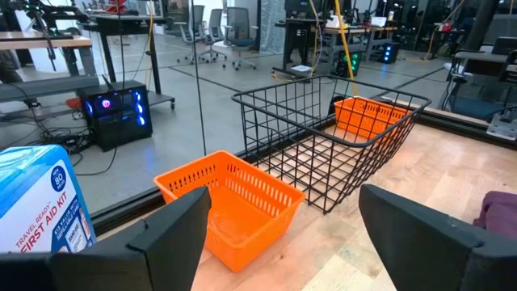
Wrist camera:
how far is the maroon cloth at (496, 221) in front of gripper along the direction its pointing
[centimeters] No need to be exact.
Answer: 17
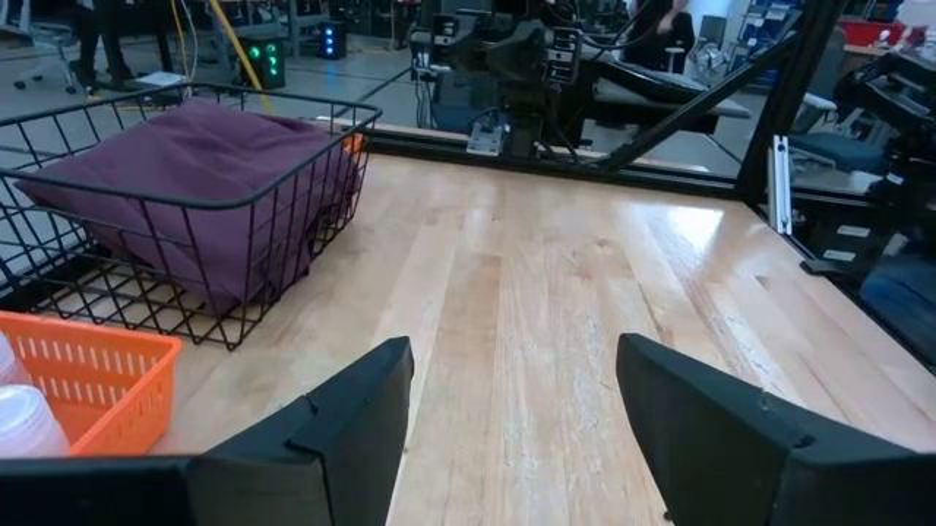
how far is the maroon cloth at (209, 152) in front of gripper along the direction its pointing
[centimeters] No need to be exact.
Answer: 33
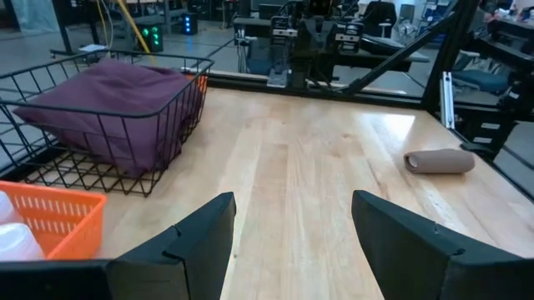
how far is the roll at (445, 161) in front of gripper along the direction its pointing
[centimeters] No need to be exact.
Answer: 31
